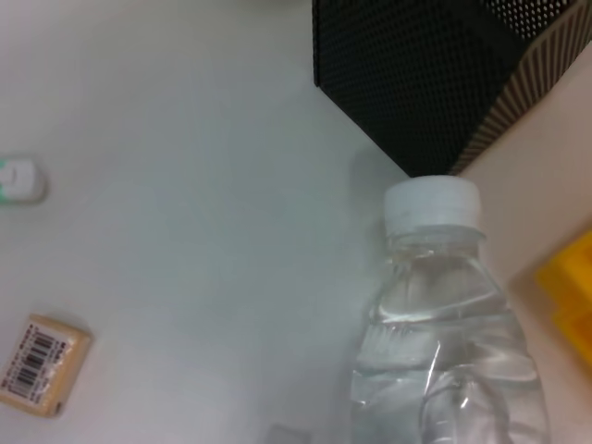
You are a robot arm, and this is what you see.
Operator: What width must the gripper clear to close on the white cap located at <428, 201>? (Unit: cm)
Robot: About 1.6 centimetres, judging by the image.
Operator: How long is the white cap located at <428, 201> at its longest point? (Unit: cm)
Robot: Best guess, 3.1 centimetres.
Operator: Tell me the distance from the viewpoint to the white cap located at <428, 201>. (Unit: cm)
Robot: I'd estimate 18.4 centimetres.
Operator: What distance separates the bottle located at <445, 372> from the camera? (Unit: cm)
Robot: Its depth is about 18.4 centimetres.
